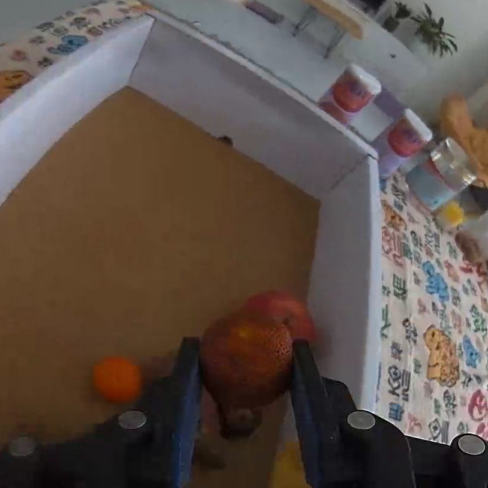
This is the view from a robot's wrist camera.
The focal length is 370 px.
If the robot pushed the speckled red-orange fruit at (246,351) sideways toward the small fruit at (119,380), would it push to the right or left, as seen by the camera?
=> left
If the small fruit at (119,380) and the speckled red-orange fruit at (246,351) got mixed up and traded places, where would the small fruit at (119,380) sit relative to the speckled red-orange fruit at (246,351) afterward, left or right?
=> right
